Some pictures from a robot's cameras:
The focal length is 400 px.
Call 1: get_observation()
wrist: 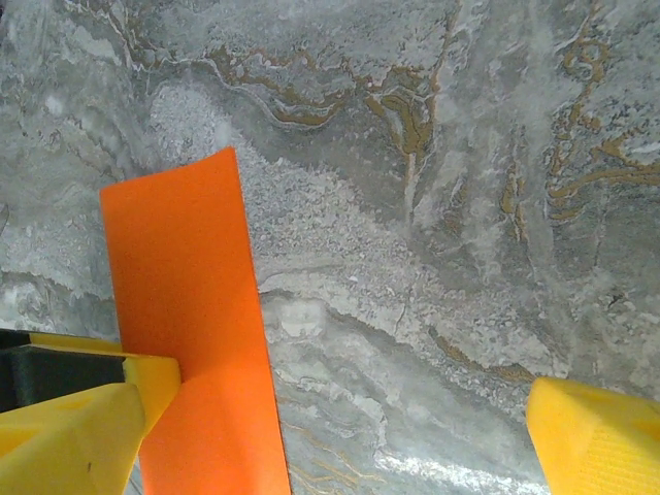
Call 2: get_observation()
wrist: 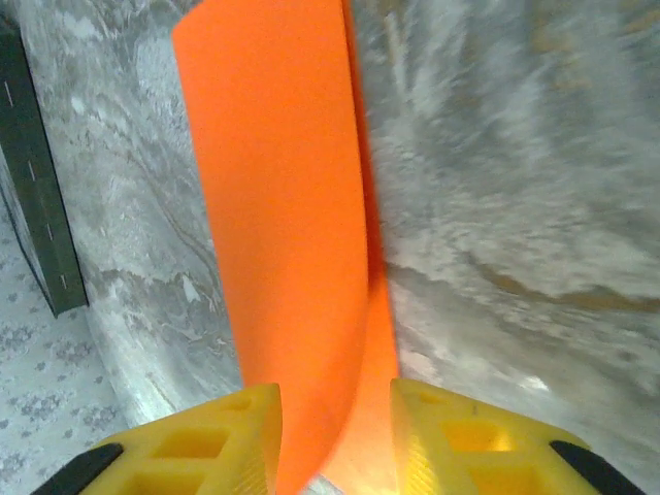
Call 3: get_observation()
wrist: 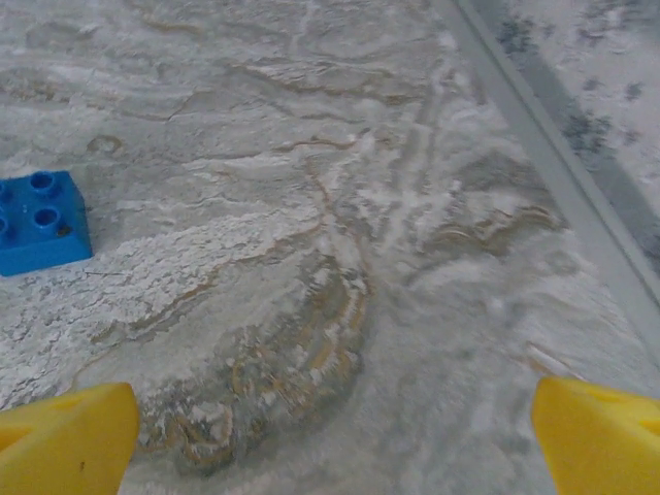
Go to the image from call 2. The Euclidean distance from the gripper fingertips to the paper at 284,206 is 69mm.
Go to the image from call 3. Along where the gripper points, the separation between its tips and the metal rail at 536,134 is 218mm.
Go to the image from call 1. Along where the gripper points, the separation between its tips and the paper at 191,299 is 105mm.
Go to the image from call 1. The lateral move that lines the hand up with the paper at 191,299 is 72mm to the left.
